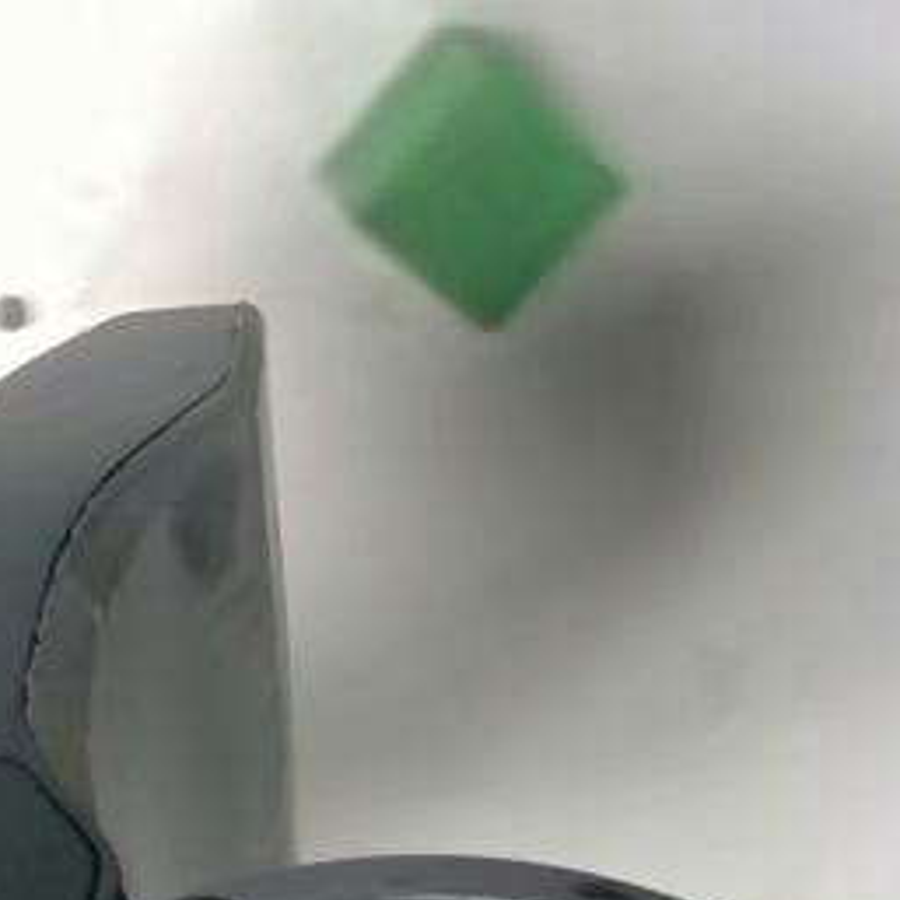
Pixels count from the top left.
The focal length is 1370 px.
The camera depth at the green cube at (464, 173) is 10.2 in.
The green cube at (464, 173) is approximately 1.9 in in width.
